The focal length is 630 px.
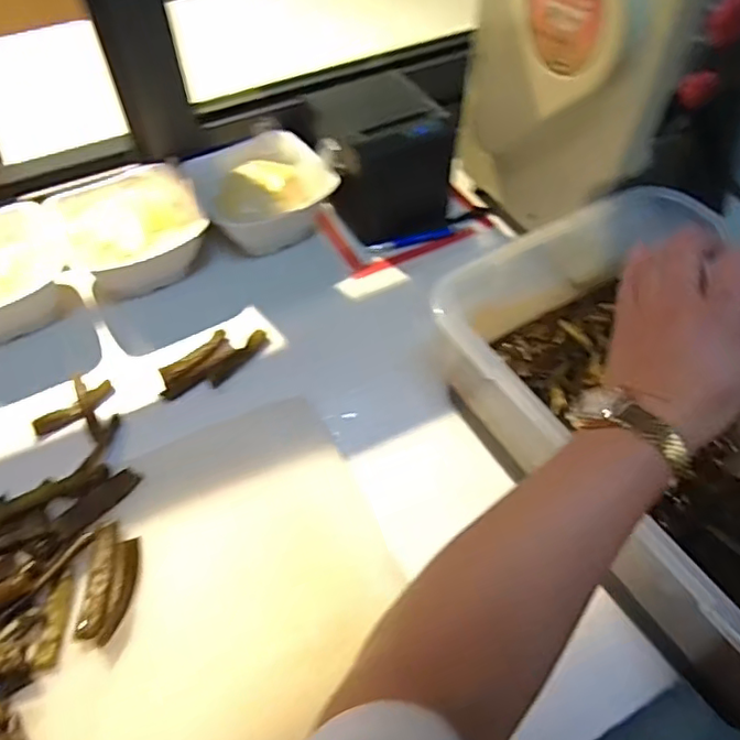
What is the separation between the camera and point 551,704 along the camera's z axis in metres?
0.436

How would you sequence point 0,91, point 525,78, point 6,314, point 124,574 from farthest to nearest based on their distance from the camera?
point 0,91 → point 6,314 → point 525,78 → point 124,574

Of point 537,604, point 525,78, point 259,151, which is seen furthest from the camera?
point 259,151

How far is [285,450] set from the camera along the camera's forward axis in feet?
1.913

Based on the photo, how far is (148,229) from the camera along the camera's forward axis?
0.692 m

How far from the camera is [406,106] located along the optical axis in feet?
2.385

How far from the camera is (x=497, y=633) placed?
0.283 m

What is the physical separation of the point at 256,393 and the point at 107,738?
12.22 inches

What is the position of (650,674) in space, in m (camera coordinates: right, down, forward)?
(0.214, 0.232, 0.478)

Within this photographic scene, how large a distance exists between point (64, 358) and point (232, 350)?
0.177 m

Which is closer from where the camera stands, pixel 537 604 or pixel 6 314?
pixel 537 604

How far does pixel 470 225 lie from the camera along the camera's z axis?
2.564 ft

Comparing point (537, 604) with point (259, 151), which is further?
point (259, 151)

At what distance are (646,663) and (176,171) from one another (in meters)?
0.675

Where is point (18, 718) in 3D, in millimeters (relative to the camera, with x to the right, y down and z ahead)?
(-238, 236, 424)

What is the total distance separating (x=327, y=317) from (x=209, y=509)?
0.248 metres

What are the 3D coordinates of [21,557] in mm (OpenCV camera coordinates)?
(-270, 146, 486)

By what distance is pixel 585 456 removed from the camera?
1.070 ft

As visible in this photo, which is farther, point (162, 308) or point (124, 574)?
point (162, 308)

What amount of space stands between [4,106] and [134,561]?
654mm

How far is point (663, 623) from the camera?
452 mm

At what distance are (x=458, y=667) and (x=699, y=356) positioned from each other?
0.214 metres

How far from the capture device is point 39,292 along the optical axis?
69.1 centimetres
